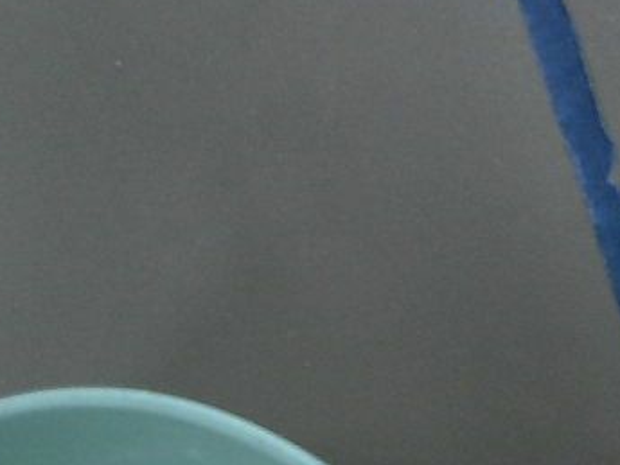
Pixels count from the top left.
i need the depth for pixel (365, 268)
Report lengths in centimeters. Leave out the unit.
18.2
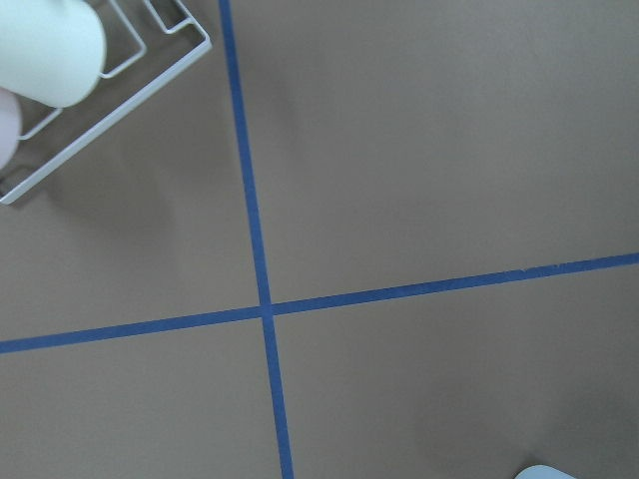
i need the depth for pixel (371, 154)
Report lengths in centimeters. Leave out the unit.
44.6
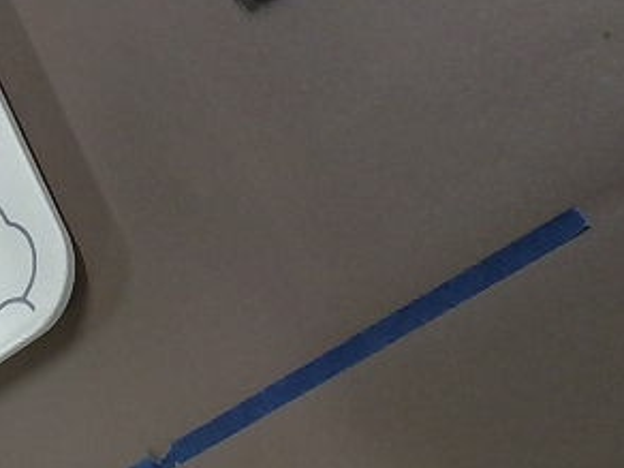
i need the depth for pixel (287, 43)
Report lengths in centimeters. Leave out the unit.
40.8
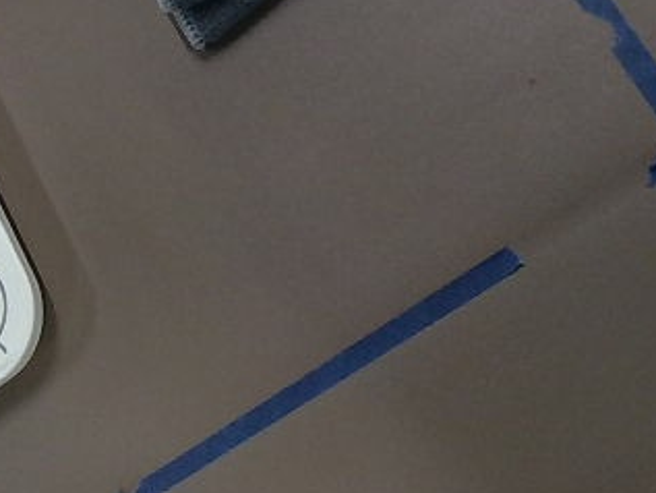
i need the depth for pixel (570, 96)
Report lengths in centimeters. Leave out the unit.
35.5
